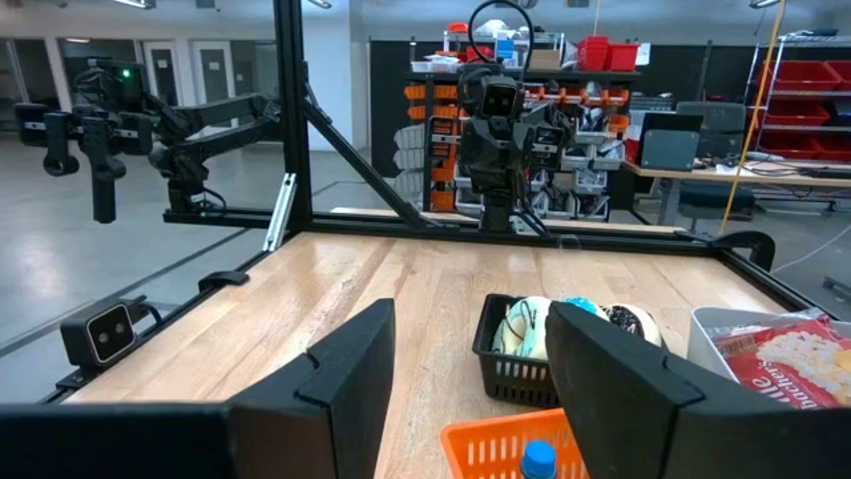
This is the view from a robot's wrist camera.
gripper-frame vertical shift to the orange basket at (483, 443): Down 14.2 cm
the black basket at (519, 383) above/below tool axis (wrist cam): Down 16.4 cm
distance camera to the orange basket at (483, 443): 25.1 cm
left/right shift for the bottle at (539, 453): Right 4.5 cm
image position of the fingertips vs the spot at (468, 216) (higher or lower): Lower
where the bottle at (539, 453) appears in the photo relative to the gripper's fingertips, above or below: Below
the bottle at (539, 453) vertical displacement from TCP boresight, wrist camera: Down 12.0 cm
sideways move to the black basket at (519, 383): Right 5.9 cm
